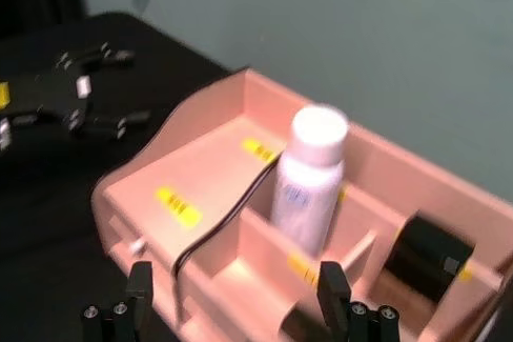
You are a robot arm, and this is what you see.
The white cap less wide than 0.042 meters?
Yes.
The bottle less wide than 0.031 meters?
No.
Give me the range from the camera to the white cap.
0.253 meters.
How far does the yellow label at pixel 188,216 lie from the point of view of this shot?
0.337 meters.
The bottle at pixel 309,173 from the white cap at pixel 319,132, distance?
0.028 meters.
